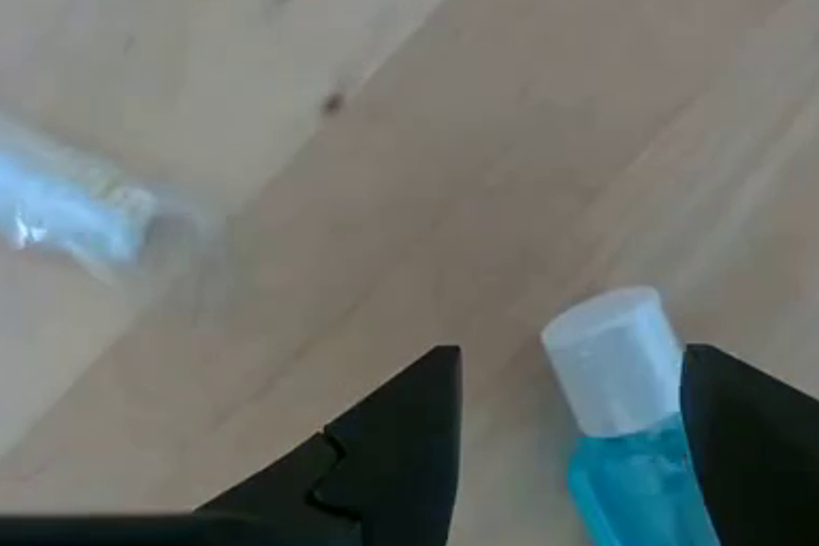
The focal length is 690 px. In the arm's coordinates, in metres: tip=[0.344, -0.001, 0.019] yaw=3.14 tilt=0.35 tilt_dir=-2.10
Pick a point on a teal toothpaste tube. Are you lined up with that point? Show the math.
Teal toothpaste tube: at (638, 455)
Going straight down, the gripper lands at: (543, 347)
Error right in the picture ≈ 0.016 m
Error up in the picture ≈ -0.018 m
Picture right, in the arm's axes = (cos(yaw), sin(yaw)) = (cos(3.14), sin(3.14)) = (-1.000, 0.002)
Picture up, in the arm's axes = (-sin(yaw), cos(yaw)) = (-0.002, -1.000)
Move = error right × picture right + error up × picture up = 0.016 × (-1.000, 0.002) + (-0.018) × (-0.002, -1.000) = (-0.016, 0.018) m
Goal = tip + move = (0.344, -0.001) + (-0.016, 0.018) = (0.328, 0.017) m
Length of the move = √((-0.016)² + 0.018²) = 0.024 m
Lined up (within 0.02 m)? 0.024 ≥ 0.02, so no
